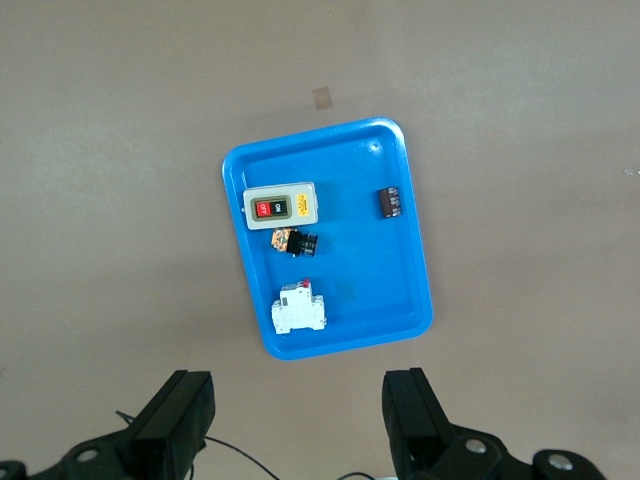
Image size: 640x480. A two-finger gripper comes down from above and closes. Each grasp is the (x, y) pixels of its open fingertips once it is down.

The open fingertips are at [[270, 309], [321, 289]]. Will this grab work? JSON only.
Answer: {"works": true}

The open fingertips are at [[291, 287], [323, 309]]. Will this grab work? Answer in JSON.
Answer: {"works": false, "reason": "too_narrow"}

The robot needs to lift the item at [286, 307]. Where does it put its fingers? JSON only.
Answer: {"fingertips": [[272, 296], [328, 309]]}

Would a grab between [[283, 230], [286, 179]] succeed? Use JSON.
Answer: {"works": true}

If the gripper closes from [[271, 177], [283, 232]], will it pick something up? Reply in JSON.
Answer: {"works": true}

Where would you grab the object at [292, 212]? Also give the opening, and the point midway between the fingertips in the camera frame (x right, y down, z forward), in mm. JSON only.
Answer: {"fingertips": [[280, 178], [285, 231]], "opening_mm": 78, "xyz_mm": [-59, -57, 567]}

